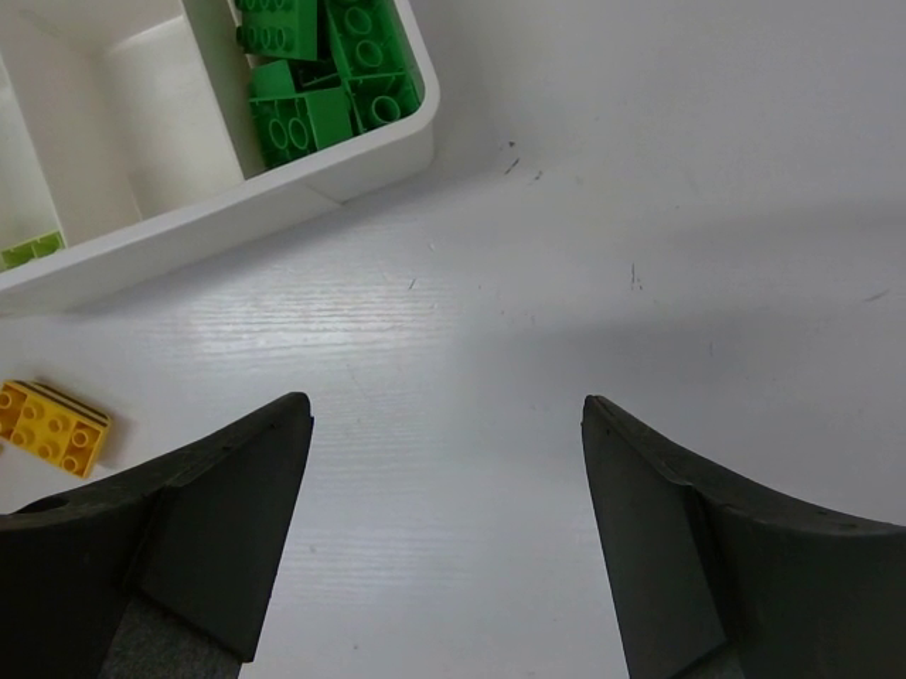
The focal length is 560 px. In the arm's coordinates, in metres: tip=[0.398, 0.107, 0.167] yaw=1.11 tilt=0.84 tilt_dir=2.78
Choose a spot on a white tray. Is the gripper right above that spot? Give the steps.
White tray: pixel (130, 156)
Where the gripper would land: (484, 361)
Offset right in the image ~ -0.193 m
Offset up in the image ~ 0.110 m
Image right, in the arm's axes = (cos(yaw), sin(yaw)) = (cos(1.11), sin(1.11)) = (0.445, 0.896)
Image up, in the arm's axes = (-sin(yaw), cos(yaw)) = (-0.896, 0.445)
Move = offset right * image right + offset up * image up = -0.193 * (0.445, 0.896) + 0.110 * (-0.896, 0.445) = (-0.184, -0.124) m
Goal = tip + move = (0.398, 0.107) + (-0.184, -0.124) = (0.214, -0.017) m
Length of the move = sqrt((-0.184)**2 + (-0.124)**2) = 0.222 m
Lined up (within 0.02 m)? 0.222 >= 0.02, so no
